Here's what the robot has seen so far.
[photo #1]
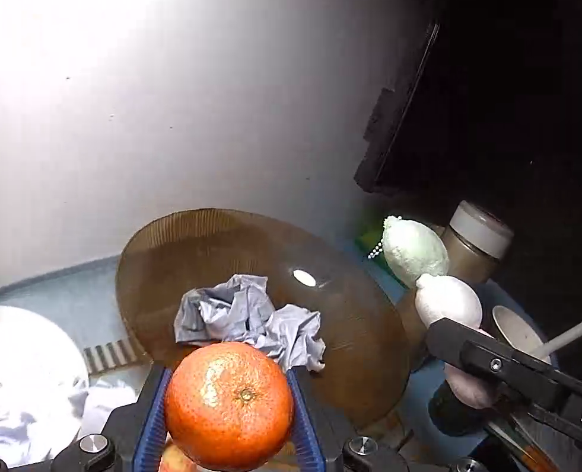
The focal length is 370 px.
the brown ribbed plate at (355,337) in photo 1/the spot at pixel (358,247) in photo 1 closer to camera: brown ribbed plate at (355,337) in photo 1
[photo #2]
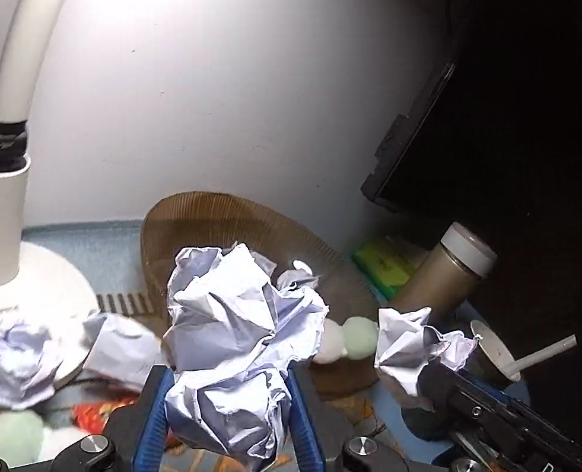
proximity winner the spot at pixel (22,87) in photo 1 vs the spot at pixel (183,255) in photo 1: spot at pixel (22,87) in photo 1
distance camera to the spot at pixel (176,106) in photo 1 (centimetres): 29.3
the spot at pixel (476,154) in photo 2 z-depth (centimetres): 41.5
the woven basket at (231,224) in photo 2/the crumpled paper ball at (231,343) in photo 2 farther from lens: woven basket
